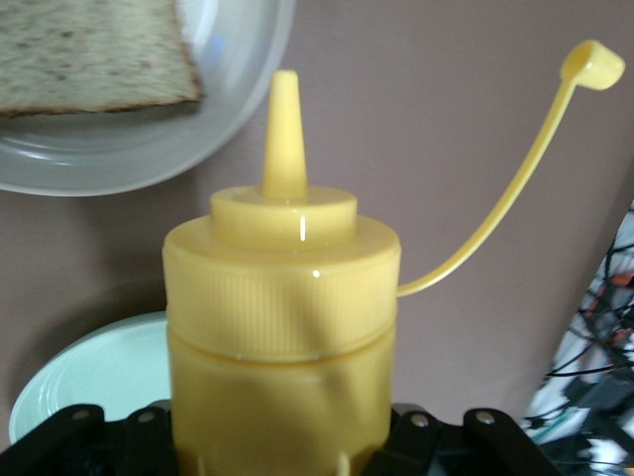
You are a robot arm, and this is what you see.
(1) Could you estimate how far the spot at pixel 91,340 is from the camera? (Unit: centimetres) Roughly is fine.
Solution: 23
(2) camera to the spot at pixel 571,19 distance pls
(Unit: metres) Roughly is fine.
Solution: 0.27
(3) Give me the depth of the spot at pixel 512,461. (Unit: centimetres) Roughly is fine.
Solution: 9
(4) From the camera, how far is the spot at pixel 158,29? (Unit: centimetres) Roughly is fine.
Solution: 17
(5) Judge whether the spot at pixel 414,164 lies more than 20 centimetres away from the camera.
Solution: Yes
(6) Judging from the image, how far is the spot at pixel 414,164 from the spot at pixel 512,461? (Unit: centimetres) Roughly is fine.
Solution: 23
